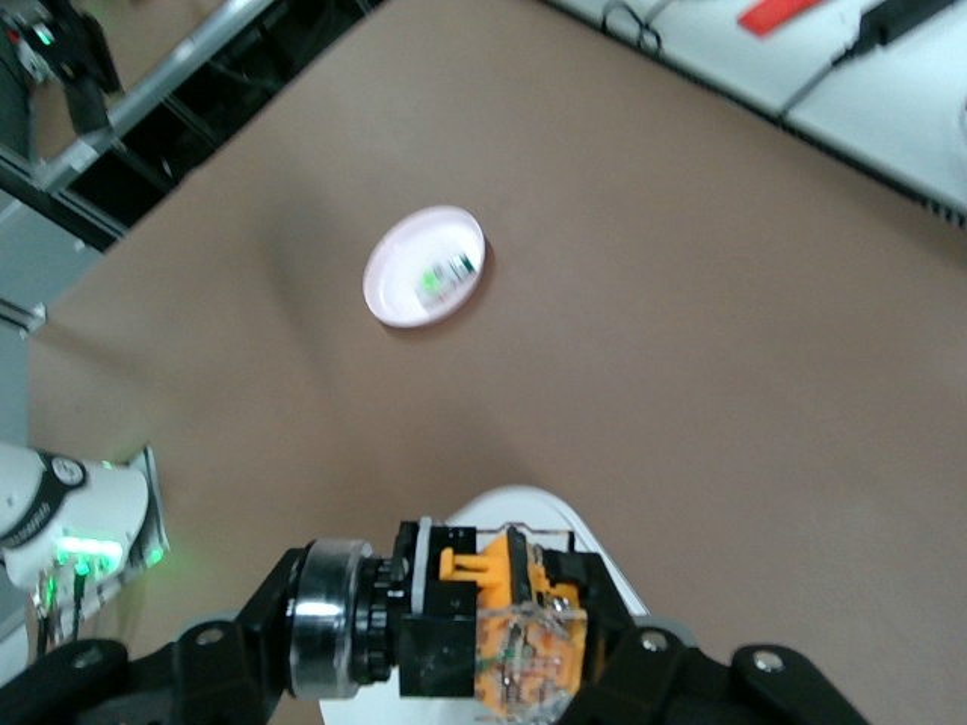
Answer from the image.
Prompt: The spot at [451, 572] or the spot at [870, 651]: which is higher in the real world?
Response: The spot at [451, 572]

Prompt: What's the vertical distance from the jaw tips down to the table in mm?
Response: 404 millimetres

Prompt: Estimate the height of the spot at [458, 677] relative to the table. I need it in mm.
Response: 429 millimetres

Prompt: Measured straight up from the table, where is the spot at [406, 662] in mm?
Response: 436 millimetres

